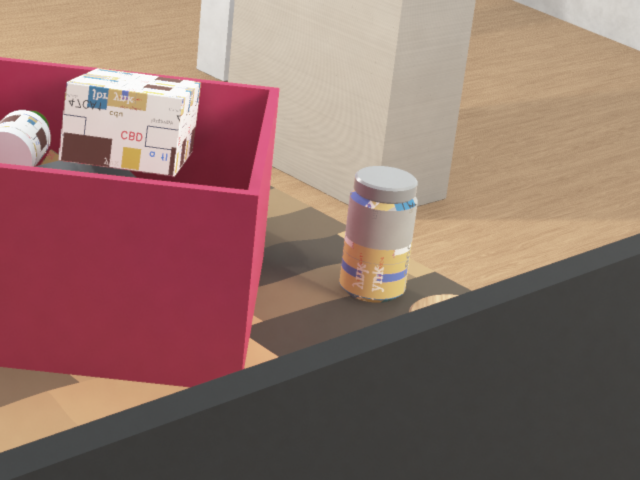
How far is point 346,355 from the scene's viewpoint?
0.754 metres

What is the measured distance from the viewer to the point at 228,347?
115.3cm

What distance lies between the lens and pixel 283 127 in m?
3.359

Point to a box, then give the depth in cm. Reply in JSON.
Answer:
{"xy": [129, 121], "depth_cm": 116.5}

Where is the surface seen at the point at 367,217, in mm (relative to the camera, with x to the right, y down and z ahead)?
(42, -20, 1305)

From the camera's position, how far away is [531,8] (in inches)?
197.64

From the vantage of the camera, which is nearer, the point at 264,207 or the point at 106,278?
the point at 106,278

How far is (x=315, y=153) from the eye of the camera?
129.76 inches

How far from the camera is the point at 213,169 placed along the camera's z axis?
1364 millimetres

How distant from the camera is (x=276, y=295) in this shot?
1.335m

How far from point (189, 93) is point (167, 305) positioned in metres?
0.186

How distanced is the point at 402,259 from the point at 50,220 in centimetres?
35.2

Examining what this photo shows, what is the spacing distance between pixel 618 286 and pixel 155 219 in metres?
0.370

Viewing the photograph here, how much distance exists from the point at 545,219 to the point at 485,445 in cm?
246.8

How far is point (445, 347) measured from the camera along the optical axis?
80.8cm

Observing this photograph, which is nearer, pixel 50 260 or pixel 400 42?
pixel 50 260

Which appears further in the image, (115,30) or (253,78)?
(115,30)

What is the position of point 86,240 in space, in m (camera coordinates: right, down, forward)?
(-0.177, 0.000, 1.121)
